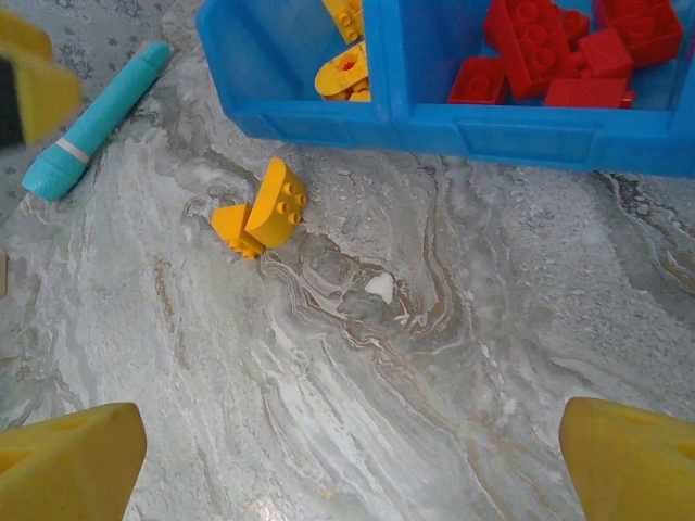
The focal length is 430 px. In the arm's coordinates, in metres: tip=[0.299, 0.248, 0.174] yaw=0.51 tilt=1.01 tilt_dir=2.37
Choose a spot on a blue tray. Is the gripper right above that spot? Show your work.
Blue tray: pixel (266, 48)
Going straight down, the gripper lands at: (478, 460)
Error right in the picture: about -0.108 m
Error up in the picture: about 0.307 m
Picture right, in the arm's axes = (cos(yaw), sin(yaw)) = (cos(0.51), sin(0.51)) = (0.873, 0.488)
Picture up, in the arm's axes = (-sin(yaw), cos(yaw)) = (-0.488, 0.873)
Move = error right * picture right + error up * picture up = -0.108 * (0.873, 0.488) + 0.307 * (-0.488, 0.873) = (-0.244, 0.215) m
Goal = tip + move = (0.299, 0.248) + (-0.244, 0.215) = (0.055, 0.463) m
Length of the move = sqrt((-0.244)^2 + 0.215^2) = 0.325 m
Lined up (within 0.02 m)? 0.325 >= 0.02, so no
